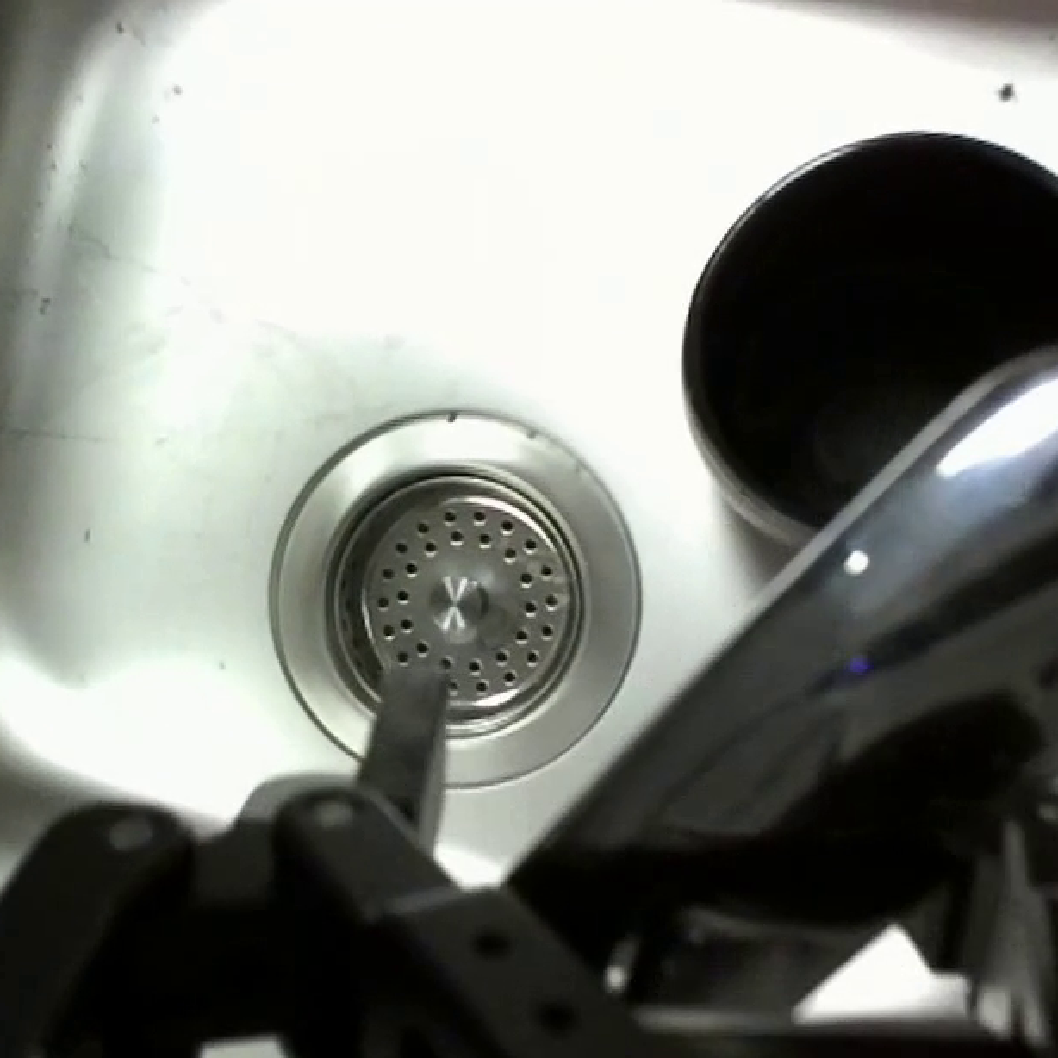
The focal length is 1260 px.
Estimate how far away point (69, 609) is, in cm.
43.6
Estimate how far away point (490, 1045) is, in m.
0.085
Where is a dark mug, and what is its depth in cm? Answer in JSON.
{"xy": [924, 261], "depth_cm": 29.3}
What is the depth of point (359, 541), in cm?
41.2
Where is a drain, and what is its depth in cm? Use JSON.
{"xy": [457, 566], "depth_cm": 40.4}
